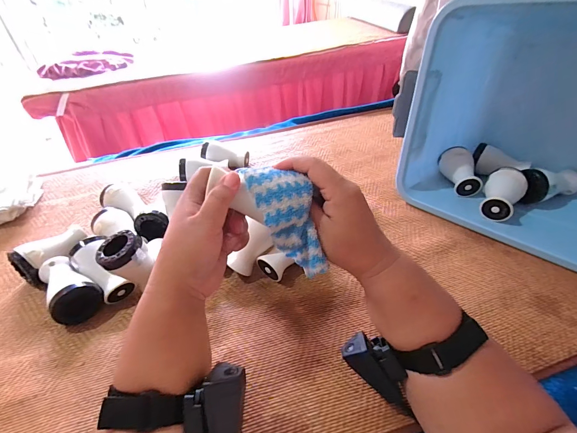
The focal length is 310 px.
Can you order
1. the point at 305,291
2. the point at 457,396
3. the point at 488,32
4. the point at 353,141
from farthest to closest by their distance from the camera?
the point at 353,141 > the point at 488,32 > the point at 305,291 > the point at 457,396

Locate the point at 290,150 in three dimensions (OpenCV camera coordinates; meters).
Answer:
(0.004, -0.150, 0.710)

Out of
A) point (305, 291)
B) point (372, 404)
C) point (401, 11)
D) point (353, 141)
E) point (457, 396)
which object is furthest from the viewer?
point (401, 11)

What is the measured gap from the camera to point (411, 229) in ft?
1.669

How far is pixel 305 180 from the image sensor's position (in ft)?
0.965

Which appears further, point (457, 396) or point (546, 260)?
point (546, 260)

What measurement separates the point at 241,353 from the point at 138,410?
0.135 metres

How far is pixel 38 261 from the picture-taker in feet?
1.431

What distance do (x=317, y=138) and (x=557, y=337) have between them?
0.556 meters

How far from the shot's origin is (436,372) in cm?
28.1

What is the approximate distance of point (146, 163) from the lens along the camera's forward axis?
0.699 m

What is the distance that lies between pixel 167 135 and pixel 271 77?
0.480 m

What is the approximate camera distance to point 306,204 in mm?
288

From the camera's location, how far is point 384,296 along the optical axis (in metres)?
0.289

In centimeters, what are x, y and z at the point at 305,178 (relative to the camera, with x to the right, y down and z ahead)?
(1.6, -3.6, 29.5)

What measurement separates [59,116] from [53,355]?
40.89 inches

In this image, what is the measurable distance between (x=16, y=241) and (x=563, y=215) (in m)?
0.910

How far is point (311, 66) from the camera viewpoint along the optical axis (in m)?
1.253

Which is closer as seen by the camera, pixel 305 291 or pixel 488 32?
pixel 305 291

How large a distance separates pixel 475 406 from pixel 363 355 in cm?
9.8

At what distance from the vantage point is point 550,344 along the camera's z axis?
356 millimetres

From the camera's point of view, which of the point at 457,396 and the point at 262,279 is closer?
the point at 457,396

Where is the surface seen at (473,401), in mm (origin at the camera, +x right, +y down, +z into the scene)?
(157, 157, 264)
